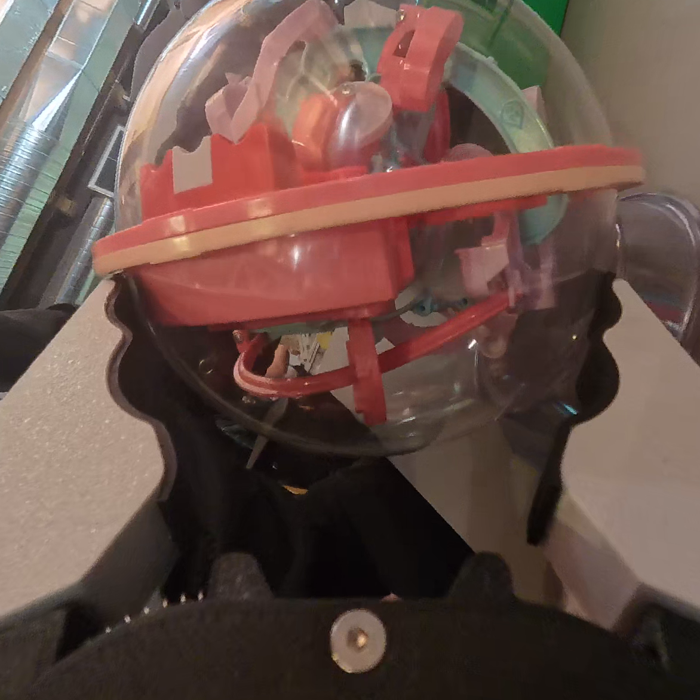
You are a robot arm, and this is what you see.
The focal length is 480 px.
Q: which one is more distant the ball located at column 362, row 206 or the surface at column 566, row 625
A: The ball located at column 362, row 206 is deeper.
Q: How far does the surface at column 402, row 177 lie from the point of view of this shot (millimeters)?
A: Around 83mm.
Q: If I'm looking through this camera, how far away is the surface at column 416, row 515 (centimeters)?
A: Roughly 28.9cm from the viewpoint.
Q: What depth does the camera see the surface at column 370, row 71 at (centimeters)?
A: Looks like 10.3cm.
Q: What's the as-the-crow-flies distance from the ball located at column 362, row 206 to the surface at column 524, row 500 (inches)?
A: Just about 5.5in.
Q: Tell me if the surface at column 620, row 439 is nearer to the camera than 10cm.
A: yep
